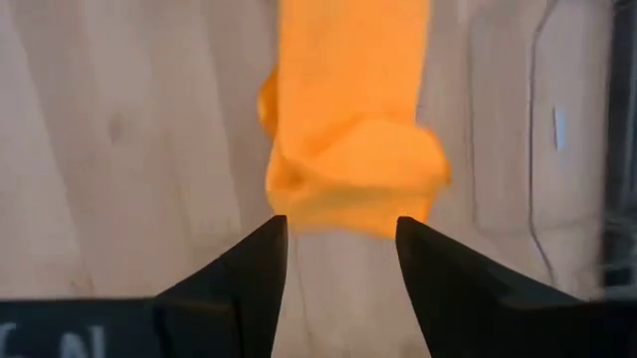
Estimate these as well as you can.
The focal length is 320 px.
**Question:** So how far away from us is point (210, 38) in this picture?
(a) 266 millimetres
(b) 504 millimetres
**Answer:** a

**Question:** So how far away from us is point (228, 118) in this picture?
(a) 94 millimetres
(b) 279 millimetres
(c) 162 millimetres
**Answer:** b

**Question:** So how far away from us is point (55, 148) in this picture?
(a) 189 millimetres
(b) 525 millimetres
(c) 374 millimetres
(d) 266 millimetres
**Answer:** d

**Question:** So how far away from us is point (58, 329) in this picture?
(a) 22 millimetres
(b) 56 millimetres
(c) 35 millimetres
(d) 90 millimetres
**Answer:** c

